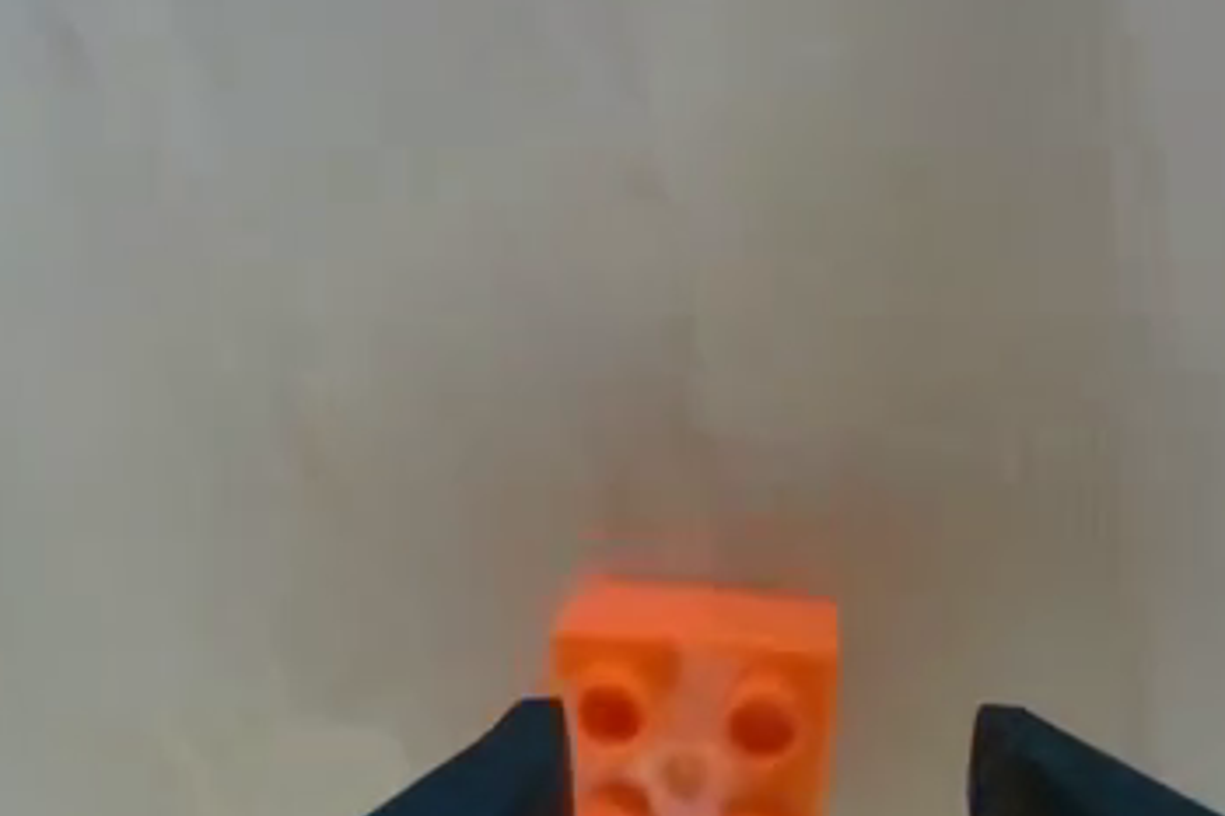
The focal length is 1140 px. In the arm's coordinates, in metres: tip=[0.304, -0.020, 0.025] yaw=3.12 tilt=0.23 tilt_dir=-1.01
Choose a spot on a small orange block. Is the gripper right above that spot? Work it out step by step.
Small orange block: pixel (698, 670)
Going straight down, the gripper lands at: (777, 746)
Offset right in the picture ≈ -0.008 m
Offset up in the picture ≈ 0.007 m
Picture right, in the arm's axes = (cos(yaw), sin(yaw)) = (cos(3.12), sin(3.12)) = (-1.000, 0.022)
Picture up, in the arm's axes = (-sin(yaw), cos(yaw)) = (-0.022, -1.000)
Move = offset right × picture right + offset up × picture up = -0.008 × (-1.000, 0.022) + 0.007 × (-0.022, -1.000) = (0.008, -0.007) m
Goal = tip + move = (0.304, -0.020) + (0.008, -0.007) = (0.312, -0.027) m
Length of the move = √(0.008² + (-0.007)²) = 0.011 m
Lined up (within 0.02 m)? 0.011 < 0.02, so yes
